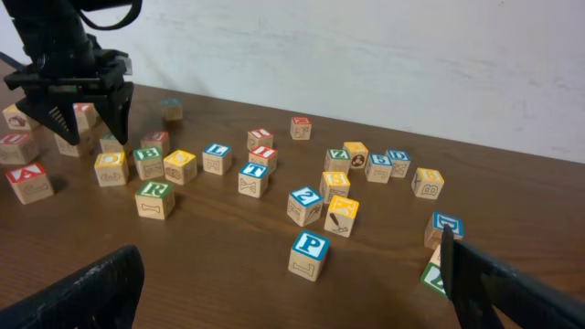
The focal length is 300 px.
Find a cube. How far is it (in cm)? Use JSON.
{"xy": [309, 248], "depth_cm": 27.5}
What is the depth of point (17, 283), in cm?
24.9
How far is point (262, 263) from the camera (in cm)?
29.3
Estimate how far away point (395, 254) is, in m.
0.321
